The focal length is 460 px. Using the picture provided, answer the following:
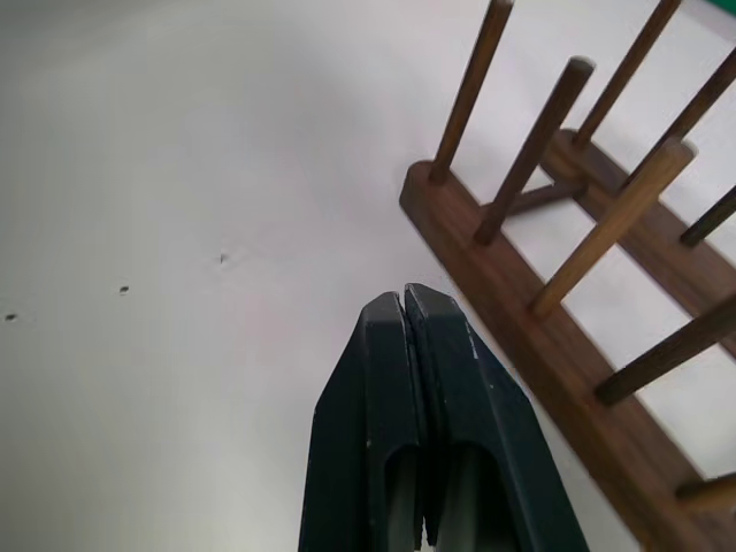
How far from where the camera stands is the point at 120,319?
0.540ft

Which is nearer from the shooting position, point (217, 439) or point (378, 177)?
point (217, 439)

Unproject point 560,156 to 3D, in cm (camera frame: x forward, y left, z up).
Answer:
(24.7, -10.8, 6.5)

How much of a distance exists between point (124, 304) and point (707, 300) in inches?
9.79

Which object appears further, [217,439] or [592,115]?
[592,115]

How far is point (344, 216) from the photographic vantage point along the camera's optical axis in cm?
21.2

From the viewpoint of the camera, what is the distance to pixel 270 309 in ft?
0.58

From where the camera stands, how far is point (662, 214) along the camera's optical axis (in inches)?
8.99

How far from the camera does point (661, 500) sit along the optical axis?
0.476ft

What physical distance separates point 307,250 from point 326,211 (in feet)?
0.08

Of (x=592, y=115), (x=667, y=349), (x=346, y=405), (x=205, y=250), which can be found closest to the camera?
(x=346, y=405)

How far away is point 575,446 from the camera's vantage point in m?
0.16

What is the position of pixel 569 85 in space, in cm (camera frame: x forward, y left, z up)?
(13.9, -6.4, 5.9)

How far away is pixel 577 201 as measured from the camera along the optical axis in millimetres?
244

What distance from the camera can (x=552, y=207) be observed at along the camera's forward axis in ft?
0.78

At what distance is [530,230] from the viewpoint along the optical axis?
0.23 m

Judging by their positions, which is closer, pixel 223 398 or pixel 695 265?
pixel 223 398

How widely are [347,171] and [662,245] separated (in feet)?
0.52

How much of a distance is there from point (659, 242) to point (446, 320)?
0.19 meters

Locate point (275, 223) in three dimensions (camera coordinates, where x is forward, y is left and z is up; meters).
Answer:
(0.202, 0.039, 0.023)

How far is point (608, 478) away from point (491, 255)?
0.300 feet

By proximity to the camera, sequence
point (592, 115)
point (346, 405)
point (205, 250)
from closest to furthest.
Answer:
point (346, 405), point (205, 250), point (592, 115)

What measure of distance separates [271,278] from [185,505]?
86mm
